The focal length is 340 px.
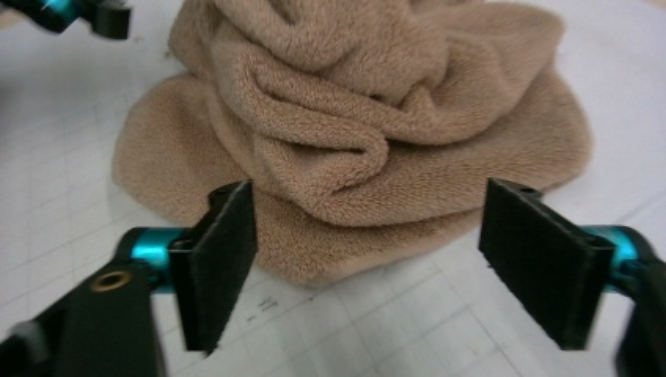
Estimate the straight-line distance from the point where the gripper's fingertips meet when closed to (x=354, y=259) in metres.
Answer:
0.051

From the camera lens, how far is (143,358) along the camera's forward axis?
48 millimetres

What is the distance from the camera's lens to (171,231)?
0.078m

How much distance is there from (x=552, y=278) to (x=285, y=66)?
0.432ft

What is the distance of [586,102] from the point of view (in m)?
0.210

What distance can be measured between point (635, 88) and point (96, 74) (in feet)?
1.311

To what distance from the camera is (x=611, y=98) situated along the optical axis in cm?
20.9

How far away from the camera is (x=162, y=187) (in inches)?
7.27

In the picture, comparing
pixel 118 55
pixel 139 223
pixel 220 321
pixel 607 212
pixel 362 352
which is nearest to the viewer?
pixel 220 321

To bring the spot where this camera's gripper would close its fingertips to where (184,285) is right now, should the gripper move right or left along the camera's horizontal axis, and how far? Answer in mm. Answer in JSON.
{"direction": "left", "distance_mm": 39}

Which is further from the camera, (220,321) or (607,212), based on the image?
(607,212)

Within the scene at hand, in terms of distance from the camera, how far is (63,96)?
277 mm

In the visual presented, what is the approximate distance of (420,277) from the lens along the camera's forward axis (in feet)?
0.528

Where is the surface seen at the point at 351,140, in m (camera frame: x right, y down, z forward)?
(0.009, -0.022, 0.157)

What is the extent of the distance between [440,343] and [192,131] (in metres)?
0.178

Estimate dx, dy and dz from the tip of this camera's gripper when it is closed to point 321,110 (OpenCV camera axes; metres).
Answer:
(-0.014, -0.042, 0.044)

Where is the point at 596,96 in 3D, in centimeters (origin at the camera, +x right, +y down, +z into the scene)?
(16.5, -5.7, 21.2)

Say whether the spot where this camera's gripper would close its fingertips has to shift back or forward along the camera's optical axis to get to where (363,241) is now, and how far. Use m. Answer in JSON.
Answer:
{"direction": "forward", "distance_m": 0.049}

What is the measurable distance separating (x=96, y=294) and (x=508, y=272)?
9.4 cm

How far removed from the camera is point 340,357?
14.5 centimetres

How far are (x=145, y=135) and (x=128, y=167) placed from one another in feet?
0.069

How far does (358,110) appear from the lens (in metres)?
0.156

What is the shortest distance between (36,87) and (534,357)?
0.399 meters

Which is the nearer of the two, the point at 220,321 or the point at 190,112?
the point at 220,321

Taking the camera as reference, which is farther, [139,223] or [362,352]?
[139,223]

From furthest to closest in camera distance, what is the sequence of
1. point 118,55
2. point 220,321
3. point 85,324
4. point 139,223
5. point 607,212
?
1. point 118,55
2. point 139,223
3. point 607,212
4. point 220,321
5. point 85,324

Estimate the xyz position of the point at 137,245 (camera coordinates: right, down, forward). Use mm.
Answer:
(-43, 13, 75)
